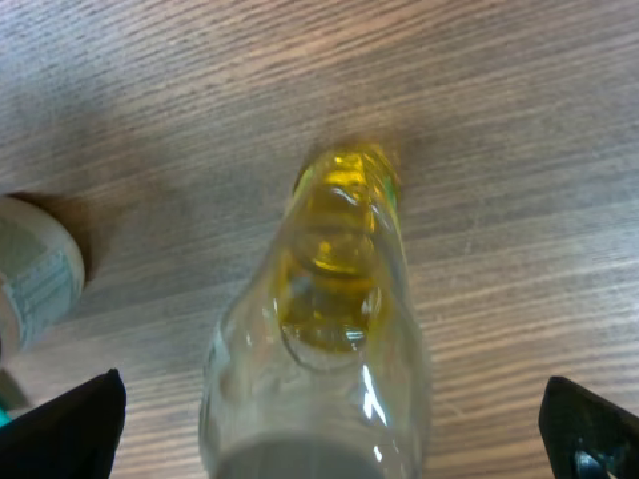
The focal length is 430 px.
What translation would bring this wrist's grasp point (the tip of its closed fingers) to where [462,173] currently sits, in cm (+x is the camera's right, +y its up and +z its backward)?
(5.9, 6.3, -8.8)

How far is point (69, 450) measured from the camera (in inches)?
3.06

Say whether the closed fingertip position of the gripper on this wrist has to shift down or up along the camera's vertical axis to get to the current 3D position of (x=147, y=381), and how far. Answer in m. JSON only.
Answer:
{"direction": "down", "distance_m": 0.048}

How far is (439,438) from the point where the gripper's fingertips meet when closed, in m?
0.184

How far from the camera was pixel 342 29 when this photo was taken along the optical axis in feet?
0.546

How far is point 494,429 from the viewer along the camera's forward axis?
0.240 metres

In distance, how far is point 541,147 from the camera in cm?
17.5

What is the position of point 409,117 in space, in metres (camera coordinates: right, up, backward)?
(0.037, 0.050, -0.177)

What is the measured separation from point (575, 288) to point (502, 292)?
0.034 meters

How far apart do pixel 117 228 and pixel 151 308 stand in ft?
0.152

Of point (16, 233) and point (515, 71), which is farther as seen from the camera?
point (16, 233)

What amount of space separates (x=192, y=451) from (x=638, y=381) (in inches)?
10.21

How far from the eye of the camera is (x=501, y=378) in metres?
0.225

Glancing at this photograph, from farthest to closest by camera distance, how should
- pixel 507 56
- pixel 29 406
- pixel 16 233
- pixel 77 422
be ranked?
pixel 29 406, pixel 16 233, pixel 507 56, pixel 77 422

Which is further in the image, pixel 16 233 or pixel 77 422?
pixel 16 233

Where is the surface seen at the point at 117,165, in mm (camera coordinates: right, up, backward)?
(-92, 34, -200)

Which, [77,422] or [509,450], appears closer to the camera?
[77,422]

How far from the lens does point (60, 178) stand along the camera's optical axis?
20.6cm

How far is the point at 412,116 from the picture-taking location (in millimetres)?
176

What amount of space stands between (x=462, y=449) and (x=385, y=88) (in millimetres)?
207

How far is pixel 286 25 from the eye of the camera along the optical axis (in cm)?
16.8

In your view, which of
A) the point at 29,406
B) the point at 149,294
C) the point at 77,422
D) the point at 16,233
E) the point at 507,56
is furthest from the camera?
the point at 29,406

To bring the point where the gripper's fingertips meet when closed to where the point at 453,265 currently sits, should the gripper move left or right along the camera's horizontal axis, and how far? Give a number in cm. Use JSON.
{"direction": "right", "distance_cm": 6.0}

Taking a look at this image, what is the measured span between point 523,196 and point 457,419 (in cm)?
13.3

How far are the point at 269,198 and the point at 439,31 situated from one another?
9.9cm

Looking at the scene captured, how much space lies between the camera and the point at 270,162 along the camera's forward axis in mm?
191

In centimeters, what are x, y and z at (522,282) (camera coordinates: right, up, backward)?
(9.6, -2.0, -20.1)
